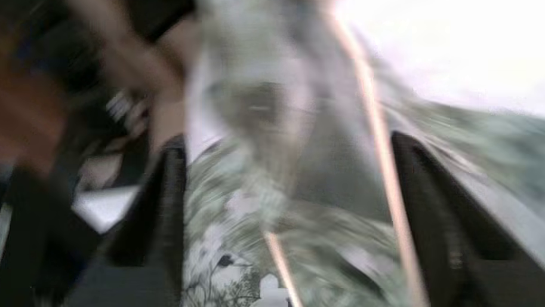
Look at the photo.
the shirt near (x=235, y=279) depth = 37.4 cm
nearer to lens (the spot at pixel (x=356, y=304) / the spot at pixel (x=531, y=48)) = the spot at pixel (x=356, y=304)
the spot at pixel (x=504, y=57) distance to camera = 39.0 cm
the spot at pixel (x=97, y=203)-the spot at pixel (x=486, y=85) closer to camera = the spot at pixel (x=486, y=85)
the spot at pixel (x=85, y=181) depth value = 57.3 cm
